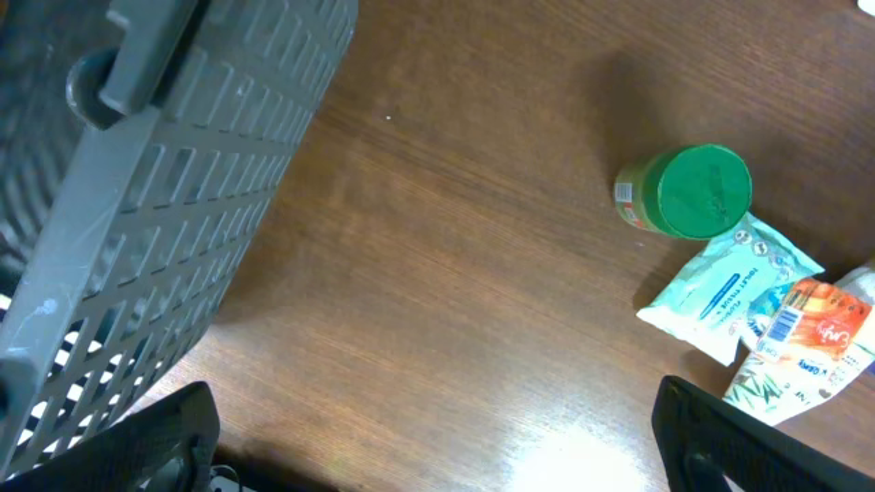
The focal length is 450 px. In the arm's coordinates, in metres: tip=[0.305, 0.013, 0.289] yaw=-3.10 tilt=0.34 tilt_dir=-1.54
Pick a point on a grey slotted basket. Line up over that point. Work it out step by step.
Grey slotted basket: at (174, 175)
Spot straight below the gripper: (437, 247)
Error right in the image ≈ -0.105 m
Error up in the image ≈ 0.052 m
Image right, in the arm's axes = (cos(yaw), sin(yaw)) = (cos(-3.10), sin(-3.10)) = (-0.999, -0.042)
Image up, in the arm's axes = (-sin(yaw), cos(yaw)) = (0.042, -0.999)
Move = error right × image right + error up × image up = -0.105 × (-0.999, -0.042) + 0.052 × (0.042, -0.999) = (0.107, -0.048) m
Goal = tip + move = (0.305, 0.013) + (0.107, -0.048) = (0.412, -0.035) m
Distance to move = √(0.107² + (-0.048)²) = 0.117 m
Lined up before moving (within 0.02 m)? 0.117 ≥ 0.02, so no
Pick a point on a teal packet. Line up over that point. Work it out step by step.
Teal packet: at (748, 261)
Spot straight below the gripper: (437, 247)
Error right in the image ≈ 0.244 m
Error up in the image ≈ -0.004 m
Image right, in the arm's axes = (cos(yaw), sin(yaw)) = (cos(-3.10), sin(-3.10)) = (-0.999, -0.042)
Image up, in the arm's axes = (-sin(yaw), cos(yaw)) = (0.042, -0.999)
Move = error right × image right + error up × image up = 0.244 × (-0.999, -0.042) + (-0.004) × (0.042, -0.999) = (-0.244, -0.006) m
Goal = tip + move = (0.305, 0.013) + (-0.244, -0.006) = (0.061, 0.007) m
Distance to move = √((-0.244)² + (-0.006)²) = 0.244 m
Lined up before moving (within 0.02 m)? 0.244 ≥ 0.02, so no
